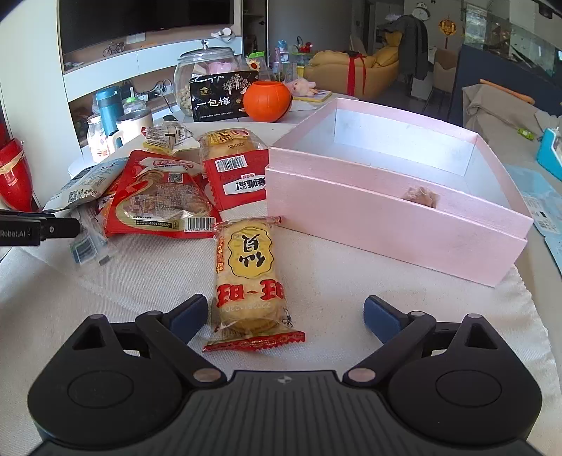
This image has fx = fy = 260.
Please tell me the depth of the yellow rice-cracker packet at 249,277 as seen from the camera. (in cm)
14.5 cm

What depth would a depth sensor at the camera report for point 402,355 in cm?
6.3 cm

whats closer to the camera point 177,226 or the open pink box at 386,217
The open pink box at 386,217

Straight-line distance, the open pink box at 386,217 to the yellow rice-cracker packet at 249,277 in cm?
9.8 cm

which is deeper point 168,218 or point 255,48
Point 255,48

So how far away from us is point 308,54 in this picture in cm?
305.5 cm

Could you estimate how far point 72,322 is from the camera in cm?
13.5 cm

